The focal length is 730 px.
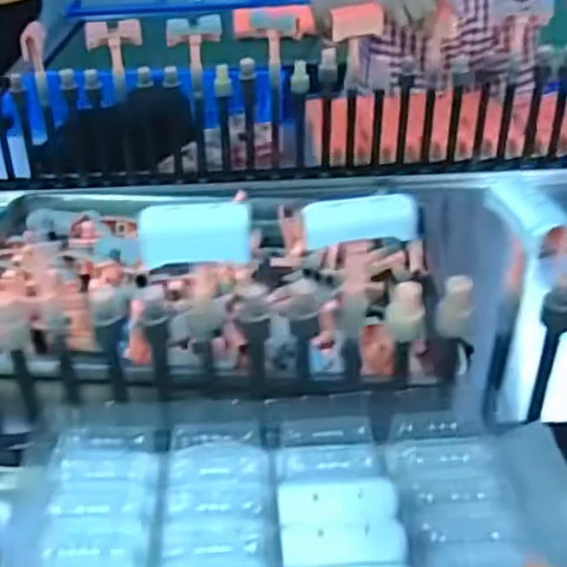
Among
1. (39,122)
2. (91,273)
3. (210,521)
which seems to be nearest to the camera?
(210,521)

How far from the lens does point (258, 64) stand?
1092mm

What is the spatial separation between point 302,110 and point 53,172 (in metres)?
0.41

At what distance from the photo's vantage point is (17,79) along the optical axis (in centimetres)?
108.7

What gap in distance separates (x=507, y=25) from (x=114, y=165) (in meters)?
0.62

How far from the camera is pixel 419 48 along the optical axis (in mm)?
1085

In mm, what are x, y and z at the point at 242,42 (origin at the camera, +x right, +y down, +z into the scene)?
(-62, -356, 1077)

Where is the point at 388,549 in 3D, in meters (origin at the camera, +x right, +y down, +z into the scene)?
(0.063, 0.160, 0.452)

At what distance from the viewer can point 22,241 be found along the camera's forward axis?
3.258ft

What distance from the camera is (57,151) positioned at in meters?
1.15

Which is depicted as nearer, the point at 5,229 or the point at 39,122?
the point at 5,229

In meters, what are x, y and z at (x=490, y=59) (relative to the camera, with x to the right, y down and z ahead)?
(0.302, -0.329, 1.102)

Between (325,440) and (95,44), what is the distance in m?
0.74

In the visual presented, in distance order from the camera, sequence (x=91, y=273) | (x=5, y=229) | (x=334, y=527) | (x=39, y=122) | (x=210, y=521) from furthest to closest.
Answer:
(x=39, y=122) > (x=5, y=229) > (x=91, y=273) > (x=210, y=521) > (x=334, y=527)

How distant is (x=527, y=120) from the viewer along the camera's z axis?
1.16 m

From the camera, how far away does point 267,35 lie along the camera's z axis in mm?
1055

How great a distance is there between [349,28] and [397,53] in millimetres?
83

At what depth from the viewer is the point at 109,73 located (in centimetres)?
108.6

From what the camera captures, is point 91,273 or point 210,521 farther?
point 91,273

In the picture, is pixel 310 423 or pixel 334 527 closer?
pixel 334 527

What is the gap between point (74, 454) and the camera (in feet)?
1.72

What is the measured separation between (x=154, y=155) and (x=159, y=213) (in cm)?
70.0

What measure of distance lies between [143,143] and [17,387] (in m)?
0.65
